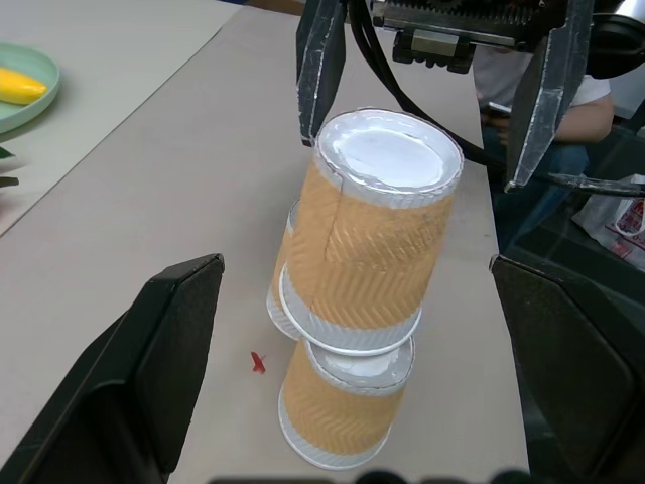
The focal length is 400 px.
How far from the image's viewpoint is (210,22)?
620mm

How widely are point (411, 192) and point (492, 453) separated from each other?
18.8 cm

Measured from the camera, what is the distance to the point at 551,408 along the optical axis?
0.077 metres

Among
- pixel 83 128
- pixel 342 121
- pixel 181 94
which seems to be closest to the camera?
pixel 342 121

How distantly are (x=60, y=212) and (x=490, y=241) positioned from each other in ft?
1.201

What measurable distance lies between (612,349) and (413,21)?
5.76 inches

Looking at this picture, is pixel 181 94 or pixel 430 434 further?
pixel 181 94

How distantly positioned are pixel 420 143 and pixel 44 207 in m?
0.319

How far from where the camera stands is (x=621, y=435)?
0.199ft

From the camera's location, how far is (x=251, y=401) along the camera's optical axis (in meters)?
0.237

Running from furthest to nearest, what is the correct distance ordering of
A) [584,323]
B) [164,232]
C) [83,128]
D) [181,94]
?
[181,94]
[83,128]
[164,232]
[584,323]

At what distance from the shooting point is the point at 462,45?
160 mm

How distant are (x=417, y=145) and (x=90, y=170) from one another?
0.329m

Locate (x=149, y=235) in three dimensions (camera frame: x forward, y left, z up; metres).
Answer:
(0.316, 0.137, 0.008)

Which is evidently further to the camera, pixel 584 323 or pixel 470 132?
pixel 470 132

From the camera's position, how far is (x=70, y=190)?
0.340 meters

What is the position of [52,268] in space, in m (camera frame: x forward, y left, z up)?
(0.285, 0.194, -0.017)

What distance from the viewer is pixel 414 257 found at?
5.53 inches

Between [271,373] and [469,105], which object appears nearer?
[271,373]

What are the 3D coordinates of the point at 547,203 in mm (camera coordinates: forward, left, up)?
(1024, -591, 109)

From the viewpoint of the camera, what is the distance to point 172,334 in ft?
0.233

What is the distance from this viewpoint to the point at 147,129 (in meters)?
0.410

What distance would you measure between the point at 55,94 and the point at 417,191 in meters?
0.439
